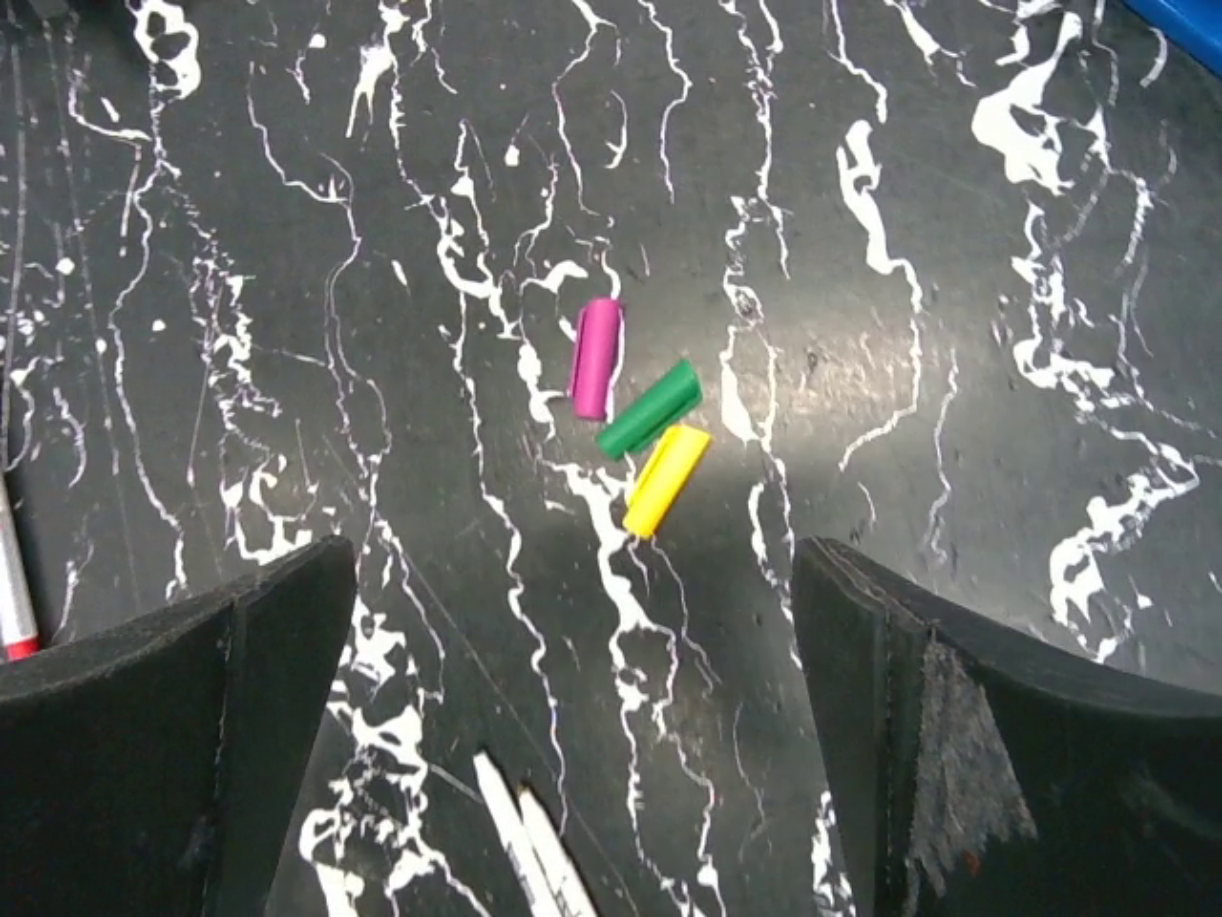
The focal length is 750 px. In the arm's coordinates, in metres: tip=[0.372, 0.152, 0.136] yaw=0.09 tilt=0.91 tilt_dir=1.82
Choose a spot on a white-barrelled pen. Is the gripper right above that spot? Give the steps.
White-barrelled pen: at (499, 801)
Going straight down, the gripper lands at: (644, 519)
Error right in the picture ~ -0.053 m
Error up in the picture ~ -0.103 m
Picture right, in the arm's axes = (cos(yaw), sin(yaw)) = (cos(0.09), sin(0.09)) = (0.996, 0.090)
Picture up, in the arm's axes = (-sin(yaw), cos(yaw)) = (-0.090, 0.996)
Move = error right * picture right + error up * picture up = -0.053 * (0.996, 0.090) + (-0.103) * (-0.090, 0.996) = (-0.044, -0.107) m
New position = tip + move = (0.372, 0.152) + (-0.044, -0.107) = (0.328, 0.045) m
Distance to move = sqrt((-0.044)**2 + (-0.107)**2) = 0.116 m
Lined up (within 0.02 m)? 0.116 >= 0.02, so no
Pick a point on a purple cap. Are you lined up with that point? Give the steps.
Purple cap: at (596, 352)
Going straight down, the gripper lands at: (644, 519)
Error right in the picture ~ -0.016 m
Error up in the picture ~ 0.058 m
Picture right, in the arm's axes = (cos(yaw), sin(yaw)) = (cos(0.09), sin(0.09)) = (0.996, 0.090)
Picture up, in the arm's axes = (-sin(yaw), cos(yaw)) = (-0.090, 0.996)
Move = error right * picture right + error up * picture up = -0.016 * (0.996, 0.090) + 0.058 * (-0.090, 0.996) = (-0.021, 0.056) m
New position = tip + move = (0.372, 0.152) + (-0.021, 0.056) = (0.351, 0.208) m
Distance to move = sqrt((-0.021)**2 + 0.056**2) = 0.060 m
Lined up (within 0.02 m)? 0.060 >= 0.02, so no
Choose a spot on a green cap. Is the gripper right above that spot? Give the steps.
Green cap: at (673, 396)
Going straight down, the gripper lands at: (644, 519)
Error right in the picture ~ 0.010 m
Error up in the picture ~ 0.042 m
Picture right, in the arm's axes = (cos(yaw), sin(yaw)) = (cos(0.09), sin(0.09)) = (0.996, 0.090)
Picture up, in the arm's axes = (-sin(yaw), cos(yaw)) = (-0.090, 0.996)
Move = error right * picture right + error up * picture up = 0.010 * (0.996, 0.090) + 0.042 * (-0.090, 0.996) = (0.006, 0.043) m
New position = tip + move = (0.372, 0.152) + (0.006, 0.043) = (0.378, 0.195) m
Distance to move = sqrt(0.006**2 + 0.043**2) = 0.043 m
Lined up (within 0.02 m)? 0.043 >= 0.02, so no
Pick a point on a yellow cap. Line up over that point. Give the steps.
Yellow cap: at (680, 447)
Going straight down, the gripper lands at: (644, 519)
Error right in the picture ~ 0.012 m
Error up in the picture ~ 0.024 m
Picture right, in the arm's axes = (cos(yaw), sin(yaw)) = (cos(0.09), sin(0.09)) = (0.996, 0.090)
Picture up, in the arm's axes = (-sin(yaw), cos(yaw)) = (-0.090, 0.996)
Move = error right * picture right + error up * picture up = 0.012 * (0.996, 0.090) + 0.024 * (-0.090, 0.996) = (0.010, 0.025) m
New position = tip + move = (0.372, 0.152) + (0.010, 0.025) = (0.382, 0.177) m
Distance to move = sqrt(0.010**2 + 0.025**2) = 0.027 m
Lined up to begin with (within 0.02 m)? 0.027 >= 0.02, so no
